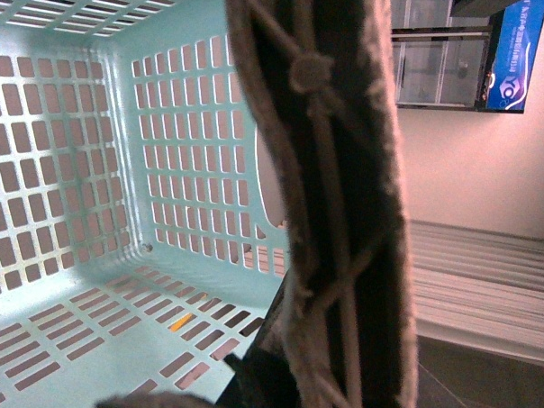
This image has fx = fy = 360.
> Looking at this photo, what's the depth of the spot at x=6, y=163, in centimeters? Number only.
25.2
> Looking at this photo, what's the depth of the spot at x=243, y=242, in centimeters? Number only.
29.5
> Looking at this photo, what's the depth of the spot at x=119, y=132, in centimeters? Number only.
31.5
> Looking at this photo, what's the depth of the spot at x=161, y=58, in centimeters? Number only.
31.1
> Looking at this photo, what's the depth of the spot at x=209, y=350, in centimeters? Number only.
26.5
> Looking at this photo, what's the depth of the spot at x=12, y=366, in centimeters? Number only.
22.8
